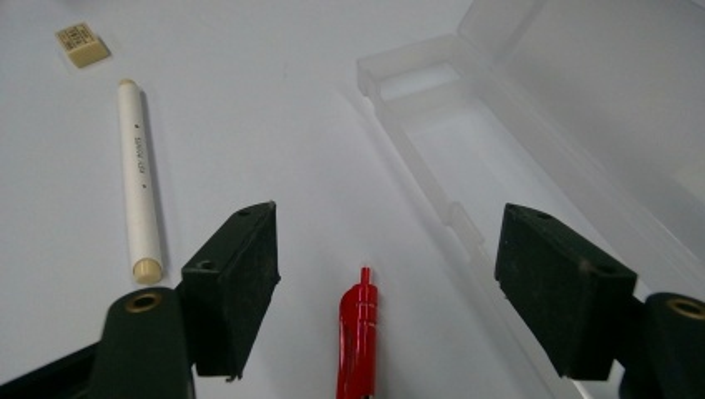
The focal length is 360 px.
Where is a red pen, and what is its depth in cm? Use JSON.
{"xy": [358, 338], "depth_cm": 14.5}
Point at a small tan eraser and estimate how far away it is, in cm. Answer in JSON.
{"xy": [82, 44], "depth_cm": 25.5}
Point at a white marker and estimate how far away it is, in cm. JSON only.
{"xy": [138, 178], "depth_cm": 18.9}
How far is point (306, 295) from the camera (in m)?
0.16
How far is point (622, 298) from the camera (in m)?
0.07
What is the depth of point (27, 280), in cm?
17.1
